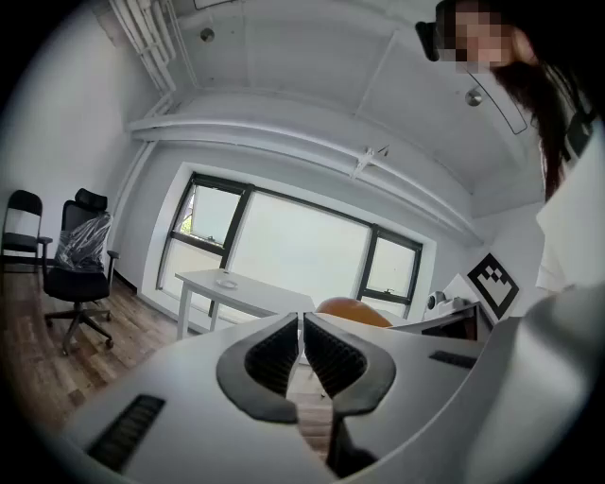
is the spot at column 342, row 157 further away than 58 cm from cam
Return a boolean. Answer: true
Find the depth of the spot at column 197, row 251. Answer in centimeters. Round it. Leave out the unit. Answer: 155
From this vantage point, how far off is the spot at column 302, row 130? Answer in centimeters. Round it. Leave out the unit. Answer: 97
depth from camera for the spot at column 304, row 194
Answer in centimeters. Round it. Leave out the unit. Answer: 155
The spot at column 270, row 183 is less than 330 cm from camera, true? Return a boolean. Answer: true
